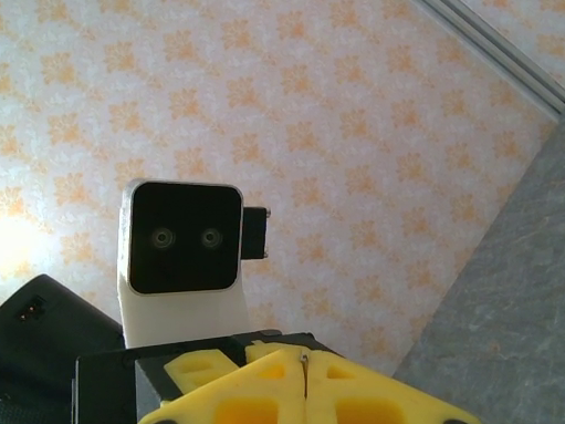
Operator: Please tell me the depth of the surface at (258,326) as seen from the camera. [centimetres] Roughly is fine. Format: JSON
Robot: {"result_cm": 72}
Operator: Can you estimate how far the surface at (231,293) is from the surface at (370,29)? [centimetres] Roughly is fine. Format: JSON
Robot: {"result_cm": 69}
Operator: How much depth separates the surface at (231,293) from the surface at (441,190)? [centimetres] Roughly is fine. Format: JSON
Robot: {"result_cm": 58}
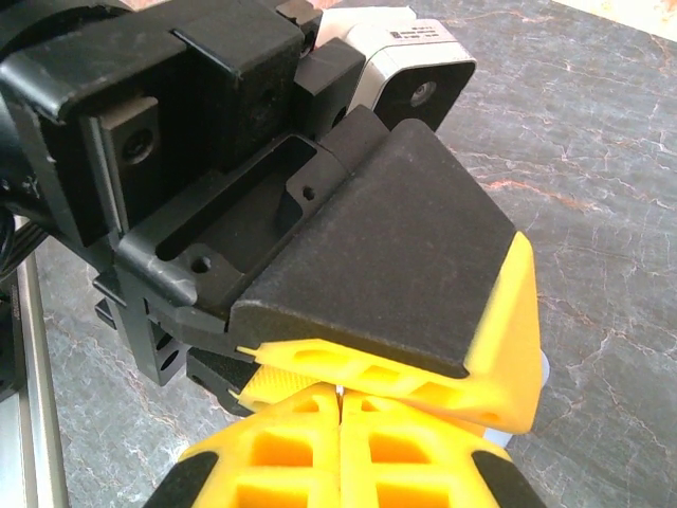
Operator: Please tell me the depth of the surface at (354,85) as seen from the camera. [centimetres] Roughly is fine. Format: JSON
Robot: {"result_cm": 10}
Operator: Can you estimate how far the surface at (526,62) is from the surface at (354,85)? [centimetres] Roughly is fine. Format: JSON
Robot: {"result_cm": 46}
Operator: How much depth separates the surface at (611,478) from the surface at (473,40)? [centimetres] Roughly is fine. Format: JSON
Robot: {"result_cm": 28}
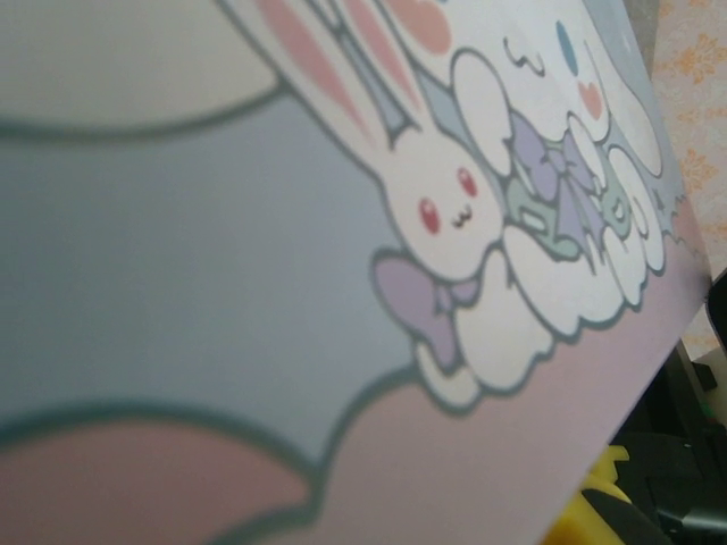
Operator: Please tell me the depth of the surface at (683,164) as seen from the camera. [centimetres] Roughly is fine. Format: JSON
Robot: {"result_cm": 57}
Operator: Can you estimate how far the surface at (657,61) is from the surface at (635,443)? [centimetres] Roughly is fine. Format: JSON
Robot: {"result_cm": 67}
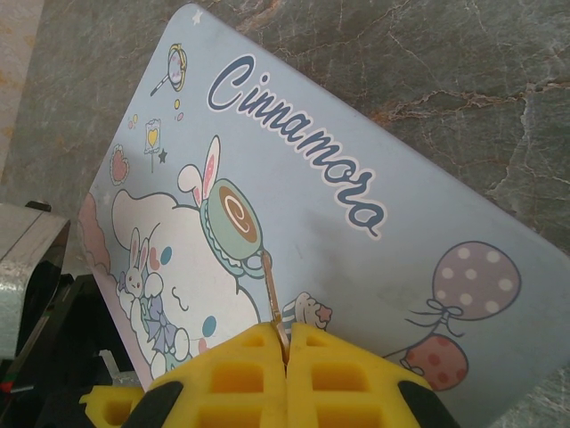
Operator: Please tell me the depth of the surface at (469,329) as seen from the camera. [centimetres] Roughly is fine. Format: JSON
Robot: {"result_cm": 8}
Operator: Can you estimate how far the surface at (103,215) is from the surface at (412,62)? [centimetres] Roughly is fine. Format: JSON
Robot: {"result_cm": 16}
